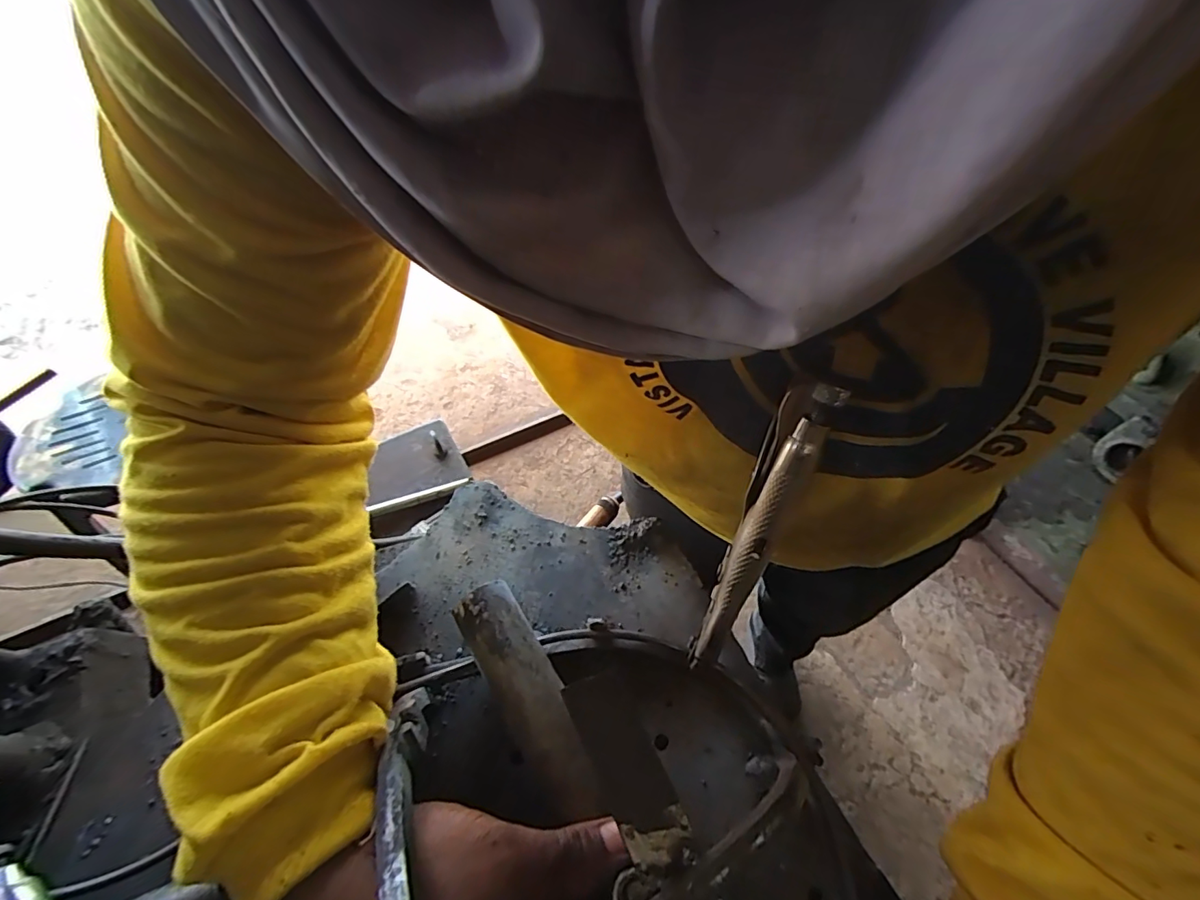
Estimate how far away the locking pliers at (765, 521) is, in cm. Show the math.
Edge pixels: (824, 384), (693, 667)
Physical size across the line of sight ~ 14.7 cm
Apparent size = sqrt((824 - 693)**2 + (667 - 384)**2) = 312 px
Focal length ~ 510 px
Distance from the camera = focal length * physical size / apparent size = 510 * 14.7 / 312 = 24.0 cm
